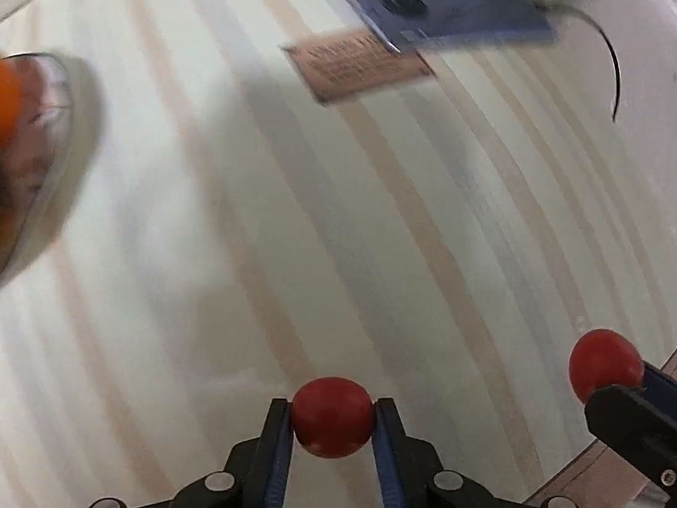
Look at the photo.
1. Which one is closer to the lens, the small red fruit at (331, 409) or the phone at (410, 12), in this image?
The nearer one is the small red fruit.
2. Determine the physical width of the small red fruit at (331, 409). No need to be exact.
Looks like 1 inch.
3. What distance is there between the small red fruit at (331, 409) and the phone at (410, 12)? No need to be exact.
The distance is about 9 inches.
